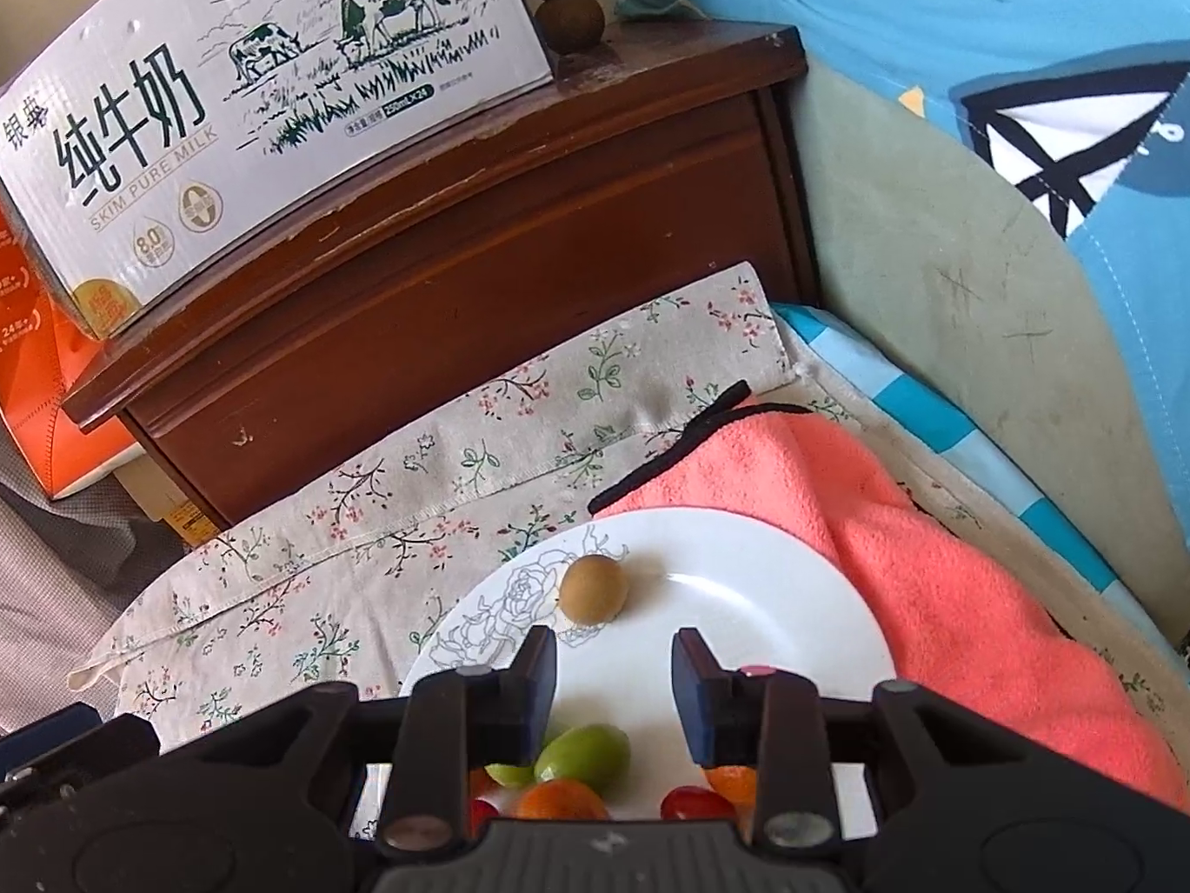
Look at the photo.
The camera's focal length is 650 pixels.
Let's figure out how wide the round brown fruit at (593, 590) is.
2.8 cm
Judging from the image, how far is the green fruit at (584, 754) from the round brown fruit at (593, 590)?
6.9 cm
When you look at this photo, can you tell me which of the two, the white plate or the green fruit at (584, 754), is positioned farther away from the camera that took it?
The white plate
In the actual world, the white plate at (747, 593) is how far from the pink towel at (921, 567)?
6.7 cm
Please report the distance between the lens and the round brown fruit at (593, 590).
25.2 cm
